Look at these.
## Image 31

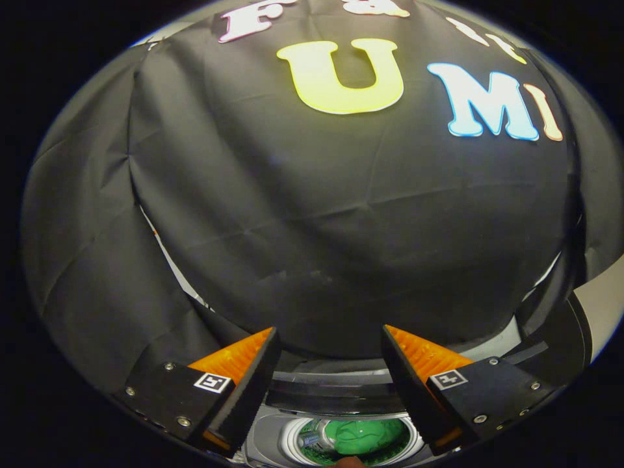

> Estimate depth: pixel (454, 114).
373 mm
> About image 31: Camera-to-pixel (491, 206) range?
451 mm
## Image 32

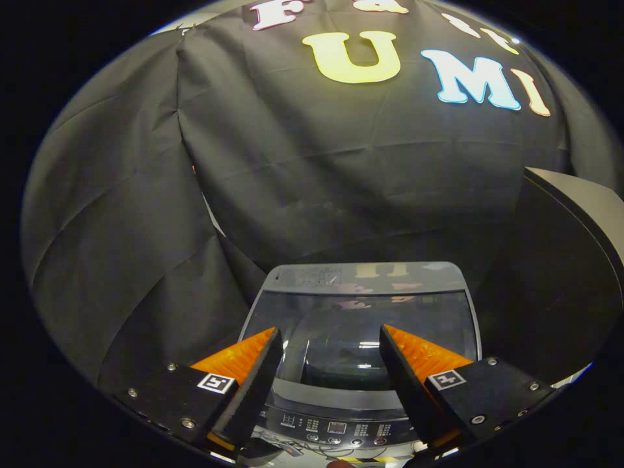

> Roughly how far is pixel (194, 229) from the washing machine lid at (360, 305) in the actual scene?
557 mm
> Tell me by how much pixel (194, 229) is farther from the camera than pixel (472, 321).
385 mm
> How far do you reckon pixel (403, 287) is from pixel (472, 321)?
135 mm
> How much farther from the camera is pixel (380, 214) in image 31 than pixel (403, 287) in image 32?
203 mm
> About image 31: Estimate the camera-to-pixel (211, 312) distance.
577 mm
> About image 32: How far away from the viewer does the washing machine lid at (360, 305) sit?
306 mm
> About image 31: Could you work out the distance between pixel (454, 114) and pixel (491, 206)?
332 mm
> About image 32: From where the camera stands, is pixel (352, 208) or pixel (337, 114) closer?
pixel (337, 114)
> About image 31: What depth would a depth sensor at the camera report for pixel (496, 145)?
365 mm
